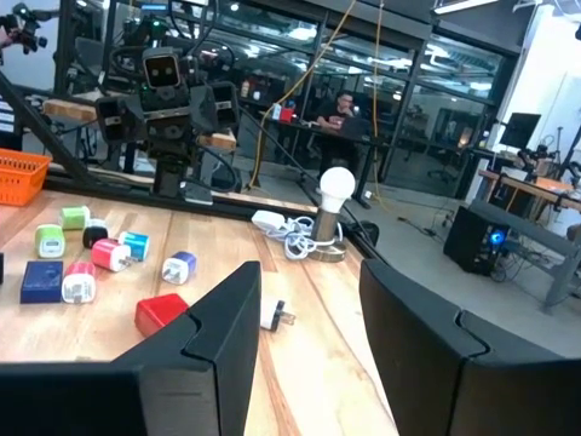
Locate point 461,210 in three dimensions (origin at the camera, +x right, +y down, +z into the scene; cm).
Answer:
(144.3, -6.7, 334.7)

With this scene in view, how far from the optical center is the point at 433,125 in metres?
4.453

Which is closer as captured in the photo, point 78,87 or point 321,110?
point 78,87

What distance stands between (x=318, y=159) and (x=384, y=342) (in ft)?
13.517

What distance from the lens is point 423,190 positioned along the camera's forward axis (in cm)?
462.6

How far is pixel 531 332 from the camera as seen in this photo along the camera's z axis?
92.23 inches

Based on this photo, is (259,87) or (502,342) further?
(259,87)

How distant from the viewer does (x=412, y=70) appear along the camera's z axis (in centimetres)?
405.4

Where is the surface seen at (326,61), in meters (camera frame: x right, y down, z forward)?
(0.360, -1.580, 3.986)

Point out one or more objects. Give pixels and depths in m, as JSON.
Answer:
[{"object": "red block", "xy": [160, 311], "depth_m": 0.380}]

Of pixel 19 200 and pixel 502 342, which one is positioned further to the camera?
pixel 19 200

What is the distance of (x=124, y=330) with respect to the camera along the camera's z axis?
1.252 ft

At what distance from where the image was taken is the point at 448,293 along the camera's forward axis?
8.581 feet

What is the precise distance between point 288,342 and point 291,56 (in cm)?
395.3

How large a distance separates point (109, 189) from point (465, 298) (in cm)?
247.7

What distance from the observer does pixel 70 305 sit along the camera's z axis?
1.301 feet

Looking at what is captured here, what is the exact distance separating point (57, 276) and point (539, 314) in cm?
297.9

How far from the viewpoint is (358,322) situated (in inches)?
19.67
